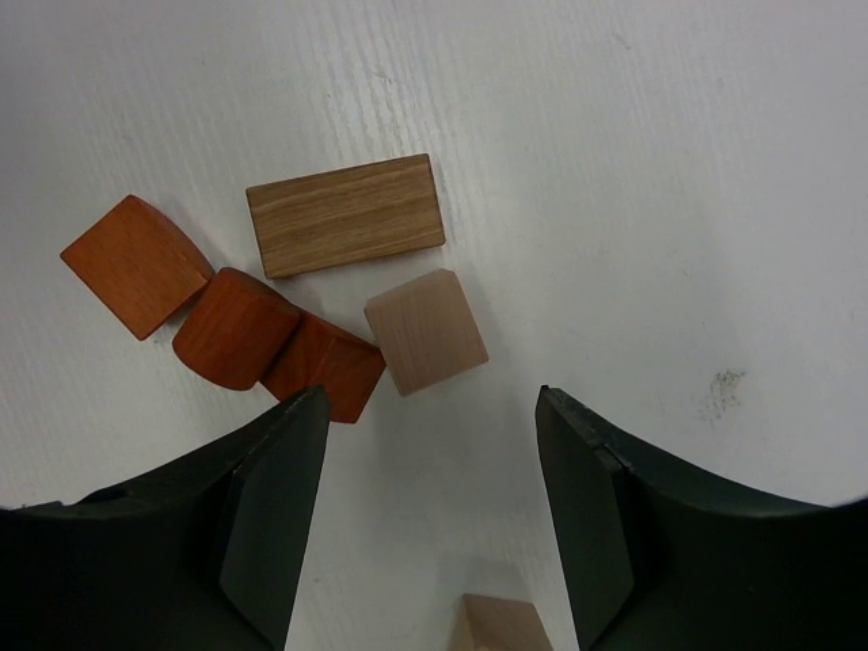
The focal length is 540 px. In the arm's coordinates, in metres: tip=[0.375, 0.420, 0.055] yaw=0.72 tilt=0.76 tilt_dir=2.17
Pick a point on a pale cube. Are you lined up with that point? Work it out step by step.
Pale cube: at (426, 331)
Going straight down, the gripper lands at: (424, 386)
Error right in the image ≈ 0.000 m
Error up in the image ≈ 0.017 m
Image right, in the arm's axes = (cos(yaw), sin(yaw)) = (cos(0.72), sin(0.72)) = (0.752, 0.659)
Image up, in the arm's axes = (-sin(yaw), cos(yaw)) = (-0.659, 0.752)
Move = error right × image right + error up × image up = 0.000 × (0.752, 0.659) + 0.017 × (-0.659, 0.752) = (-0.011, 0.013) m
Goal = tip + move = (0.375, 0.420) + (-0.011, 0.013) = (0.364, 0.433) m
Distance to move = √((-0.011)² + 0.013²) = 0.017 m
Lined up (within 0.02 m)? 0.017 < 0.02, so yes
